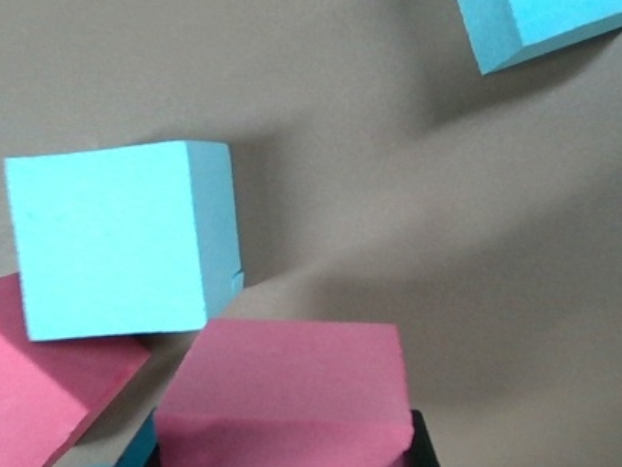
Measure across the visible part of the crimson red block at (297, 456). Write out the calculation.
Physical size: about 5.6 cm
Edges: (160, 456), (403, 456)
Apparent size = 403 - 160 = 243 px
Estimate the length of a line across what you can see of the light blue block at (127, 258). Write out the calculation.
Physical size: about 5.9 cm
Edges: (116, 148), (135, 334)
Apparent size = sqrt((135 - 116)^2 + (334 - 148)^2) = 187 px
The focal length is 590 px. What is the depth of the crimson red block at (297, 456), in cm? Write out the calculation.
Distance from the camera = focal length * physical size / apparent size = 590 * 5.6 / 243 = 13.6 cm
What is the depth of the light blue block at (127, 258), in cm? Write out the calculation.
Distance from the camera = focal length * physical size / apparent size = 590 * 5.9 / 187 = 18.6 cm
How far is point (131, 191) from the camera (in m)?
0.18
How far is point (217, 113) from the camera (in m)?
0.24
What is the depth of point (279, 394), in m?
0.14
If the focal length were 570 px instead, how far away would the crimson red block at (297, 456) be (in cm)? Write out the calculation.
Distance from the camera = focal length * physical size / apparent size = 570 * 5.6 / 243 = 13.1 cm
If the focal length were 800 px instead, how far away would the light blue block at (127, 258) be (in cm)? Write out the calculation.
Distance from the camera = focal length * physical size / apparent size = 800 * 5.9 / 187 = 25.2 cm
